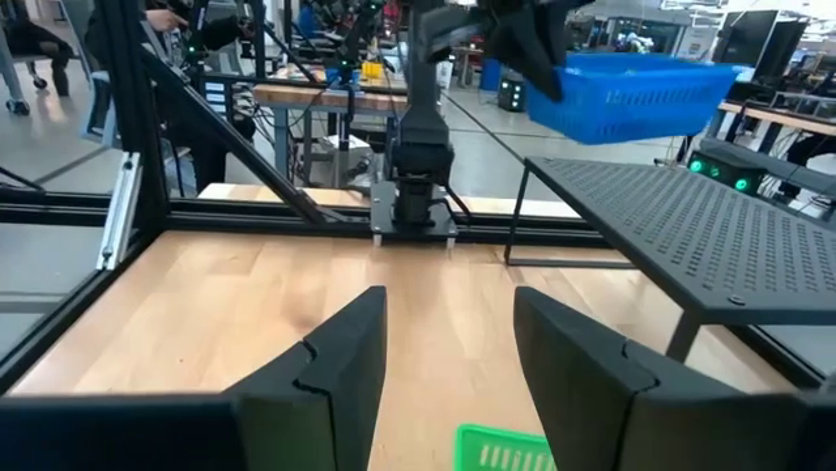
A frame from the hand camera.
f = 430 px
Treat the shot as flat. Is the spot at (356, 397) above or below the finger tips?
below
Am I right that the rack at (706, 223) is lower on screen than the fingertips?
no
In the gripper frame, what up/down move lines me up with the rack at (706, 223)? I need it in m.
down by 0.070
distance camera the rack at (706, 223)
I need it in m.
0.382
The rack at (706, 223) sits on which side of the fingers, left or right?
right
